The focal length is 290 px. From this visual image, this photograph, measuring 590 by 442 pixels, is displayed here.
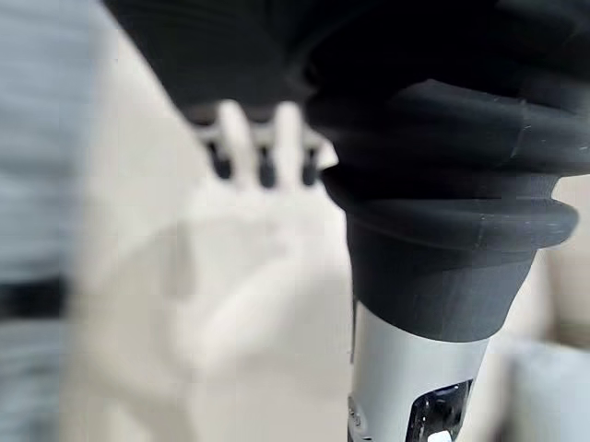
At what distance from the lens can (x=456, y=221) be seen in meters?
0.064

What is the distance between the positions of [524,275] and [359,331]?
0.049 meters

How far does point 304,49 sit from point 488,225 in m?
0.056

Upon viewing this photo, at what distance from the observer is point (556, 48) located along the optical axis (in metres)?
0.054

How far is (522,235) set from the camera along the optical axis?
0.212 ft

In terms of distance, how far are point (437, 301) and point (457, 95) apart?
1.96 inches

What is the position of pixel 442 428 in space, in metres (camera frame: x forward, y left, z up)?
(0.099, -0.048, -0.066)

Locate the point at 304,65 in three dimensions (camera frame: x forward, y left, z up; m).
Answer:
(0.069, -0.001, 0.041)

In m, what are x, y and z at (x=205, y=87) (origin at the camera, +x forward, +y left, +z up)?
(0.082, 0.027, 0.043)

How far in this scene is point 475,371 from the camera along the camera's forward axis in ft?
0.298

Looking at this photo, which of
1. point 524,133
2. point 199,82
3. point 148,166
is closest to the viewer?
point 524,133

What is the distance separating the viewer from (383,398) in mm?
91

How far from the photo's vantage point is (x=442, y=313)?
0.078m

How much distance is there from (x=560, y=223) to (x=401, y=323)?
0.045m

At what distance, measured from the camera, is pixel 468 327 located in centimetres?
8.0

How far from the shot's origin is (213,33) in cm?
6.8

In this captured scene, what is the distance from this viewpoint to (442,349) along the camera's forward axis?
0.082 metres

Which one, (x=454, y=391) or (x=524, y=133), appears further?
(x=454, y=391)

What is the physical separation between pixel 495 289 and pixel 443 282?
0.047 feet

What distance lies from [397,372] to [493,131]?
0.069 meters

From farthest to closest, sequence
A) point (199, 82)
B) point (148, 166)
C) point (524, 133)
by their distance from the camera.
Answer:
1. point (148, 166)
2. point (199, 82)
3. point (524, 133)

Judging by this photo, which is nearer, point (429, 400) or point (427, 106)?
point (427, 106)

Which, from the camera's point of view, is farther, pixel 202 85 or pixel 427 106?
pixel 202 85
